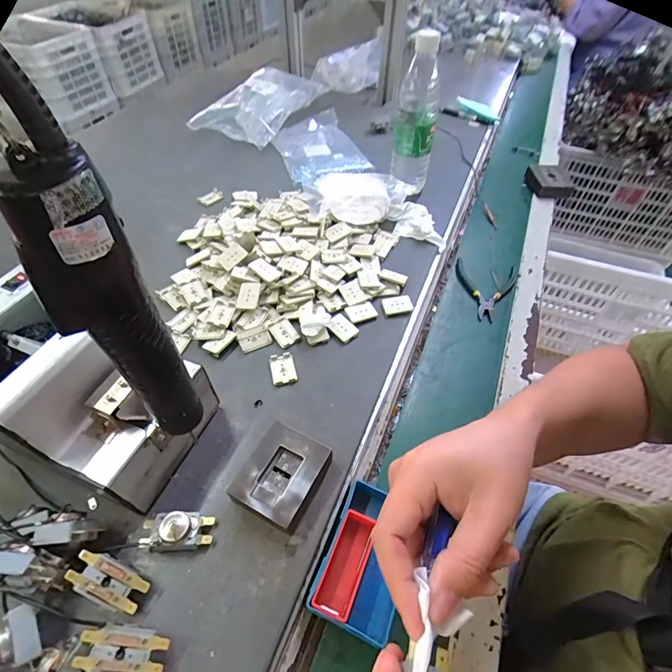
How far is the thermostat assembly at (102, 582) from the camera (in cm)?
31.4
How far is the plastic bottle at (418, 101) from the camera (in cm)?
61.0
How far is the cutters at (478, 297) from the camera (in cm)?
59.1
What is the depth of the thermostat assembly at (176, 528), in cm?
34.0
